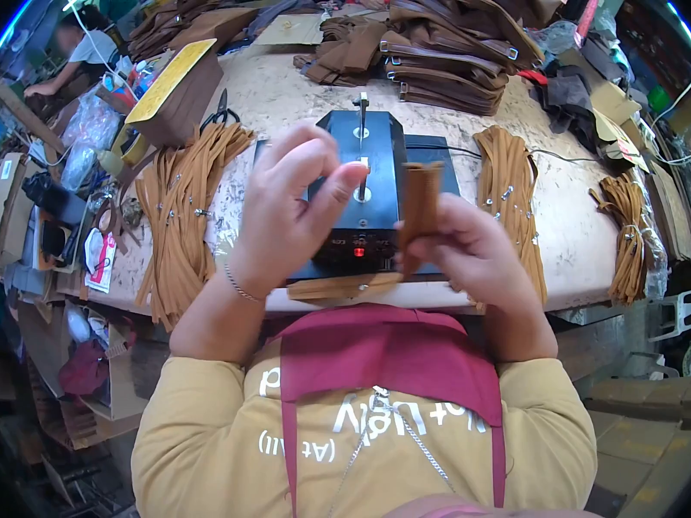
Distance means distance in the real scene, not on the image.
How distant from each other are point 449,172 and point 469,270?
0.352 m

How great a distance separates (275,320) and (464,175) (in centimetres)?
49.2

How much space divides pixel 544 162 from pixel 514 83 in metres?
0.340

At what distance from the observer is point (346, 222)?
0.297m

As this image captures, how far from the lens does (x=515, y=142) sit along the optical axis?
0.453 m

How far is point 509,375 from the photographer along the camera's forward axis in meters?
0.256

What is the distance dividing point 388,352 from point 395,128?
0.286 metres

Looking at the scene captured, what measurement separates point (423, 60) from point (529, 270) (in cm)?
49.9

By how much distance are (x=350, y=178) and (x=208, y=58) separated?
0.668m

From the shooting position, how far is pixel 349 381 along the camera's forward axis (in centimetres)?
20.9

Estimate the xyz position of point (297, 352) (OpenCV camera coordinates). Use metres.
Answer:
(-0.048, 0.092, 0.249)

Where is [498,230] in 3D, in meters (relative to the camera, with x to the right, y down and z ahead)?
(0.125, -0.023, 0.191)

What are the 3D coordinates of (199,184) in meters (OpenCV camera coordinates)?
(-0.289, -0.147, 0.455)

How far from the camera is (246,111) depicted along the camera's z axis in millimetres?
547

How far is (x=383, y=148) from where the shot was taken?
0.316 meters

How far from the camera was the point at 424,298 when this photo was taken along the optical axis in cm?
44.0

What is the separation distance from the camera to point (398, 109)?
0.542 metres

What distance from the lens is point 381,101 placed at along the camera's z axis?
0.550 meters
